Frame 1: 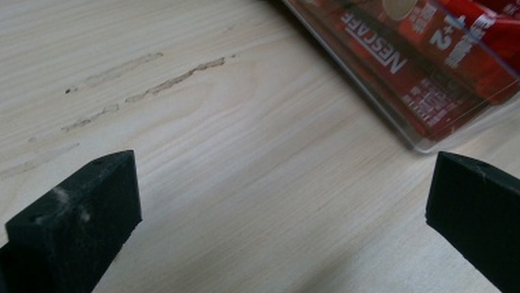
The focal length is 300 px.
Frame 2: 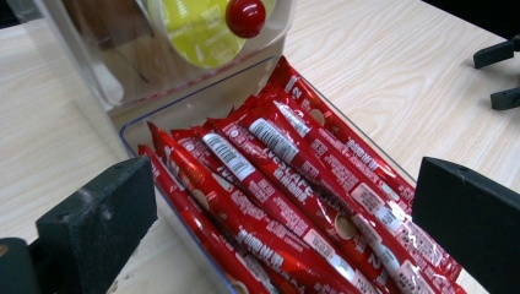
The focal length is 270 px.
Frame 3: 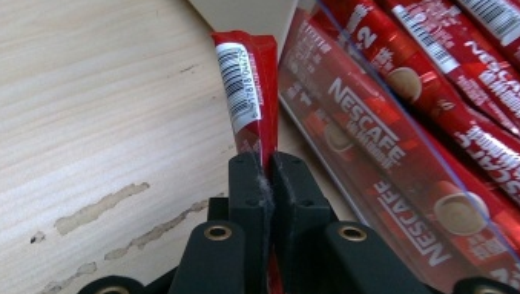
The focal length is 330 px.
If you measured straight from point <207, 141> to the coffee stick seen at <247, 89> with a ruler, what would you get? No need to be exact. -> I get 8 cm.
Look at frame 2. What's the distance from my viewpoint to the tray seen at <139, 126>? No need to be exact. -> 14 cm from the camera.
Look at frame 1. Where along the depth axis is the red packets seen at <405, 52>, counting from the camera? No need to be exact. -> The depth is 13 cm.
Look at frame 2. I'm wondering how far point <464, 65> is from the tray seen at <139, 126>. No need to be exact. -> Roughly 43 cm in a straight line.
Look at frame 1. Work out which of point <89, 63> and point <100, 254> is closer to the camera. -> That's point <100, 254>.
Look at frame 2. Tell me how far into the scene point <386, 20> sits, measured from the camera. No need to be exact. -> Close to 42 cm.
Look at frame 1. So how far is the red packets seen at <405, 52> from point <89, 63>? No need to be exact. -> 17 cm
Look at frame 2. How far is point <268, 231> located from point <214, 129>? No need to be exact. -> That's roughly 8 cm.
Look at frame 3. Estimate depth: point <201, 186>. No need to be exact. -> That's 16 cm.
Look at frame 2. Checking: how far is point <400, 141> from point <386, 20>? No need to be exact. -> Somewhere around 26 cm.
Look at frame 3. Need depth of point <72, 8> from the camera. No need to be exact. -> Point <72, 8> sits about 21 cm away.
